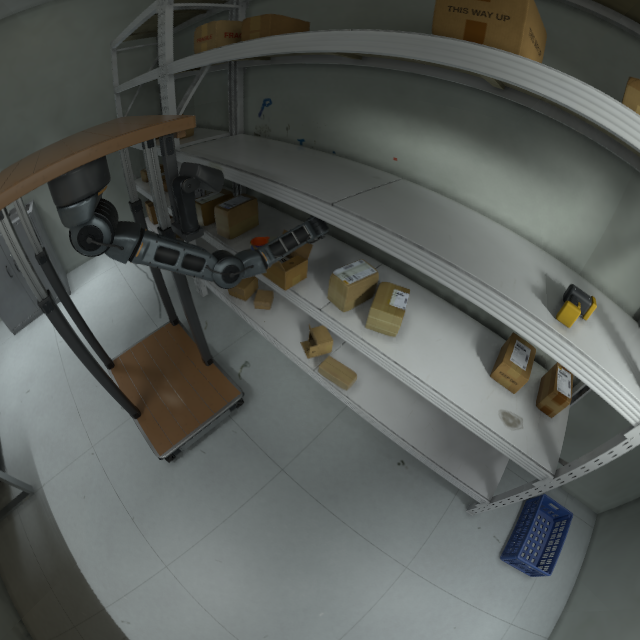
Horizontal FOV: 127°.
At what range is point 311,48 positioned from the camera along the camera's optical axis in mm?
513

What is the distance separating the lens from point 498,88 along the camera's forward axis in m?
0.58

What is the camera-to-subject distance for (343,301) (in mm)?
1087

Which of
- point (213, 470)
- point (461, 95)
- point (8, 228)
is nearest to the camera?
point (8, 228)

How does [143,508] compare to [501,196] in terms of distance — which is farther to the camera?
[143,508]

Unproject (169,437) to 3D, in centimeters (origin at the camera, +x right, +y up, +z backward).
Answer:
(-73.7, -57.6, -120.4)

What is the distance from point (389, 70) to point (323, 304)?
1.00 m

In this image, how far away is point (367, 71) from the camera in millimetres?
855

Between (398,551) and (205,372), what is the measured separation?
1.36 meters

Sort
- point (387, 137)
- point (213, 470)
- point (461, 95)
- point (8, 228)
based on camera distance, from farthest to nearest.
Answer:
point (213, 470), point (387, 137), point (461, 95), point (8, 228)

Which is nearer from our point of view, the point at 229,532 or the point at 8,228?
the point at 8,228

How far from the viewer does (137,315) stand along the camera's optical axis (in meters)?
1.89

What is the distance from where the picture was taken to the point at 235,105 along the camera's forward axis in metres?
1.38

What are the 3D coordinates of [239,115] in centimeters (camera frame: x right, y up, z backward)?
(-49.0, 124.4, -140.6)

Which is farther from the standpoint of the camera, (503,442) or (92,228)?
(503,442)

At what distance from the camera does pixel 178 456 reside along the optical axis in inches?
49.95

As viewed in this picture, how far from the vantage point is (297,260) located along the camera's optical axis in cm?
117.7

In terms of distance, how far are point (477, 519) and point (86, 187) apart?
199.4 centimetres

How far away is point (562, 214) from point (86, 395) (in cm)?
258.0

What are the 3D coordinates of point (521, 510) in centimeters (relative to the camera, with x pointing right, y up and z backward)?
(115.5, -109.2, -111.4)

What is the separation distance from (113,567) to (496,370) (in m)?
1.97

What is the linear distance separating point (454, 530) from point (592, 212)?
1521 mm

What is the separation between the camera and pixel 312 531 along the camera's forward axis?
1093mm
